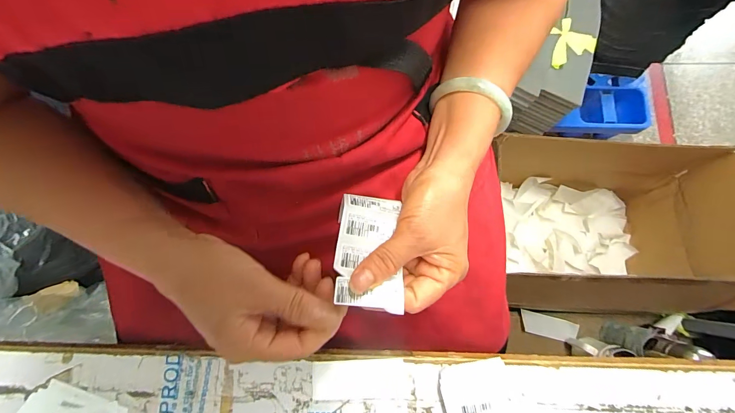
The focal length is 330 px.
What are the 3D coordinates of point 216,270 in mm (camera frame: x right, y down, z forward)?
(-101, 43, 222)

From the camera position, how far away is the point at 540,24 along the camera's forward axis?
27.8cm

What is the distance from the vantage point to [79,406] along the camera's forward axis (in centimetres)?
28.4

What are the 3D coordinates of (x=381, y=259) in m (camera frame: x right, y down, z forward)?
(0.009, 0.037, 0.230)

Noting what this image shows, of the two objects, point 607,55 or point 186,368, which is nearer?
point 186,368

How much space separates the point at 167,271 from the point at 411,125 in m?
0.23

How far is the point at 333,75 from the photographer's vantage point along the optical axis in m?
0.21

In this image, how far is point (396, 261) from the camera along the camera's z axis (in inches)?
9.02

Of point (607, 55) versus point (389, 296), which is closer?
point (389, 296)

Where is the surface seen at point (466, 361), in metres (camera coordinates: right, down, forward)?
(0.086, 0.135, 0.287)

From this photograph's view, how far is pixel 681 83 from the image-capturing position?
112.9cm

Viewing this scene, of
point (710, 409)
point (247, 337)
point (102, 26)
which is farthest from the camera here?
point (710, 409)

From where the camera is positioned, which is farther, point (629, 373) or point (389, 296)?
point (629, 373)

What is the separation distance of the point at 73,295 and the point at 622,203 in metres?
1.39

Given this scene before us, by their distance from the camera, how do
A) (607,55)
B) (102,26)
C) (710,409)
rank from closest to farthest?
(102,26)
(710,409)
(607,55)

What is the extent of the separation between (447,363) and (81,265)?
86.3 cm

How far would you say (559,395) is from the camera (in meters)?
0.28

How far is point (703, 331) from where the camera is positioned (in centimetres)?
76.3

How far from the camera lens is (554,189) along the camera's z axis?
3.228 ft

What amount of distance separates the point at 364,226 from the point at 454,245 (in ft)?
0.23

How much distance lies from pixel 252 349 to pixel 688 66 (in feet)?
5.30

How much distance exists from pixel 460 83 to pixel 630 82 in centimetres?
105.0

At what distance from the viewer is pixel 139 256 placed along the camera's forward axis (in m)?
0.22
